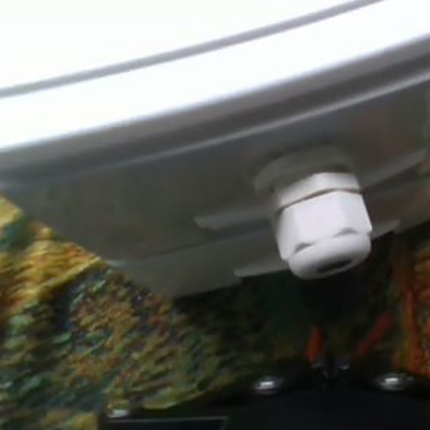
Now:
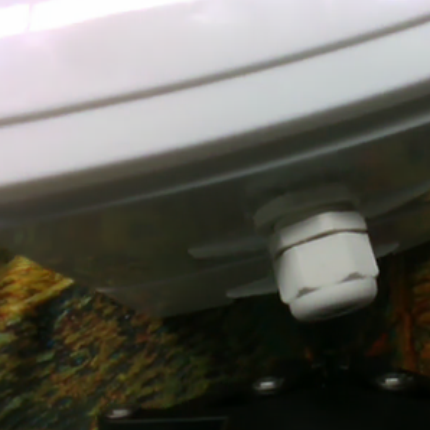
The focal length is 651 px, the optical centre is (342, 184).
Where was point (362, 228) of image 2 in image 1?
[356, 189]
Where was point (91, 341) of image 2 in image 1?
[106, 322]
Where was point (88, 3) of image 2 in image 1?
out of view
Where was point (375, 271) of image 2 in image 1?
[369, 228]
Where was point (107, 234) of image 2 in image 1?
[118, 199]
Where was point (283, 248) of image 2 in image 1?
[281, 208]
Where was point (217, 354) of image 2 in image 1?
[226, 332]
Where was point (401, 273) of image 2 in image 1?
[403, 252]
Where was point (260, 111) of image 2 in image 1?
[255, 75]
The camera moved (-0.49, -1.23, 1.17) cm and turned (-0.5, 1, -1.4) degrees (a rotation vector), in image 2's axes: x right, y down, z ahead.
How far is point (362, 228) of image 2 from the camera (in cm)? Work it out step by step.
Match in image 1: (356, 189)
Lens distortion: small
With the camera's turn undone = (356, 189) rotated by (0.5, -1, 1.4) degrees = (345, 184)
Shift in y = 184 - 228 = -44 px
Pixels from centre = 184 - 184 = 0 px
Depth = (focal length · move down - pixels from centre · move ahead) / shift = (651 · (-1.23) - 0 · 1.17) / (-44) = (-800.73 - 0) / (-44) = -800.73 / (-44) = 18.2 cm
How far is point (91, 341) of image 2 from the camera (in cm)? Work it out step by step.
Match in image 1: (106, 322)
Lens distortion: small
With the camera's turn undone = (106, 322) rotated by (0.5, -1, 1.4) degrees = (90, 311)
Shift in y = 311 - 341 = -30 px
Pixels from centre = 311 - 184 = 127 px
Depth = (focal length · move down - pixels from centre · move ahead) / shift = (651 · (-1.23) - 127 · 1.17) / (-30) = (-800.73 - 148.59) / (-30) = -949.32 / (-30) = 31.6 cm
